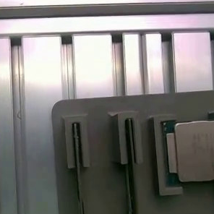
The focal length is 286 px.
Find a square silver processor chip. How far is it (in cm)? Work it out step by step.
Position in the image: (199, 150)
Edges: (199, 121), (204, 180)
Span in pixels = sqrt((204 - 199)**2 + (180 - 121)**2) = 59 px
Physical span ~ 4.2 cm
Depth = focal length * physical span / span in pixels = 286 * 4.2 / 59 = 20.4 cm
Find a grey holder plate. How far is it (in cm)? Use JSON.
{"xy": [103, 132], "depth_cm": 21.5}
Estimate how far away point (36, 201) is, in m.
0.217
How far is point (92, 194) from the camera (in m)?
0.212
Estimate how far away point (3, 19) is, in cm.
22.3
